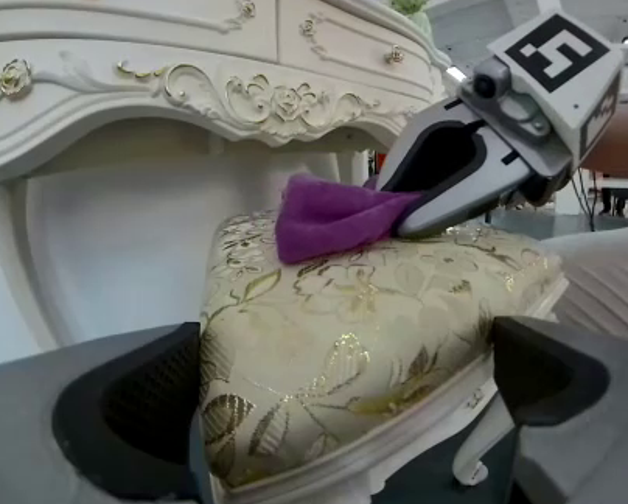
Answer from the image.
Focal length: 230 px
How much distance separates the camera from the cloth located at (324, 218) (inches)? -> 5.5
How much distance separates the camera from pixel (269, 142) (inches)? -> 9.9
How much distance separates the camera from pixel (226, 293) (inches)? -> 4.8
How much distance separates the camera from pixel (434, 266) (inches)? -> 4.6
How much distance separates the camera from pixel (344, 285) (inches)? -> 4.4
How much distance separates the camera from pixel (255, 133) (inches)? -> 8.9
